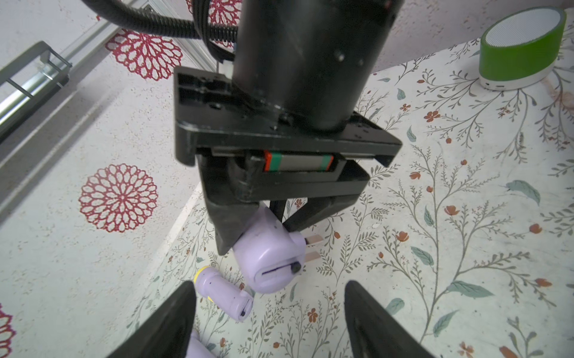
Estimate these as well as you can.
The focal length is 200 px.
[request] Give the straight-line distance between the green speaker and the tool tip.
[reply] 34.3 centimetres
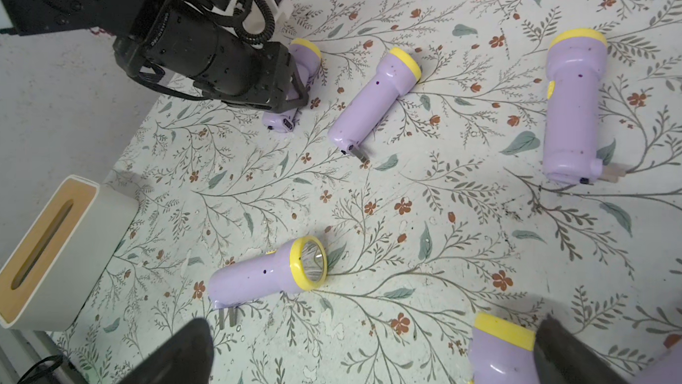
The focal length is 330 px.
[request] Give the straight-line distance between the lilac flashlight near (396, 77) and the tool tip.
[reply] 29.3 centimetres
